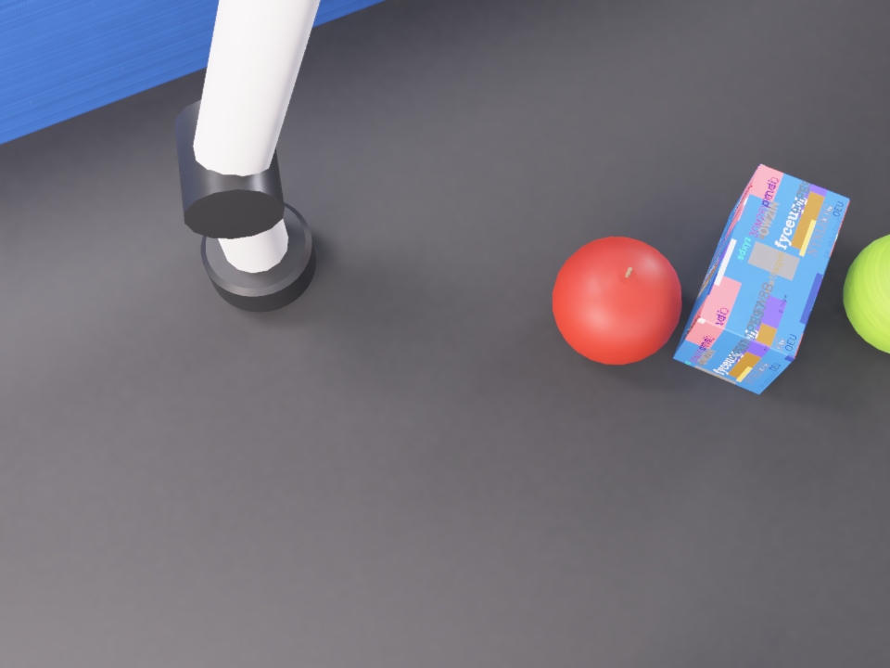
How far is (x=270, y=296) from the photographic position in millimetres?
671

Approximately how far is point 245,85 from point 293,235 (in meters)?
0.202

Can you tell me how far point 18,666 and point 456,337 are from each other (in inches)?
13.53

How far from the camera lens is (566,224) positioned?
0.724 m

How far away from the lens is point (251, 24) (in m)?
0.449

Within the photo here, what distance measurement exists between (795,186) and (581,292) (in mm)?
162

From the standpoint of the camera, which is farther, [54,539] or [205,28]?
[205,28]

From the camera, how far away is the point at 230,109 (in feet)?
1.654

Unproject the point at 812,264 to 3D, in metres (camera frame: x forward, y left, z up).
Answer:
(0.635, -0.233, 0.044)

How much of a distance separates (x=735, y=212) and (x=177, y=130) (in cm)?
37.1

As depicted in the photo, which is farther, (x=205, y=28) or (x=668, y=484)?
(x=205, y=28)

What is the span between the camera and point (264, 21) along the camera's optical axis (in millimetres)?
445

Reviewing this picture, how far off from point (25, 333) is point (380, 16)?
0.359 metres

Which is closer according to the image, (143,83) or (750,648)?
(750,648)

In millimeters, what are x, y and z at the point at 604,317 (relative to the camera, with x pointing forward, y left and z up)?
(623, -100, 10)

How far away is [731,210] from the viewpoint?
731 millimetres

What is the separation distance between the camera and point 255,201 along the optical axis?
1.858ft

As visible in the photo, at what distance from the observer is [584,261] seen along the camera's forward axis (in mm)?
638

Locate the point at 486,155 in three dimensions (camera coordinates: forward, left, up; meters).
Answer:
(0.745, -0.031, 0.133)

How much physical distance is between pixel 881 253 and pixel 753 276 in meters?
0.090

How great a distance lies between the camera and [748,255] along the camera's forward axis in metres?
0.637
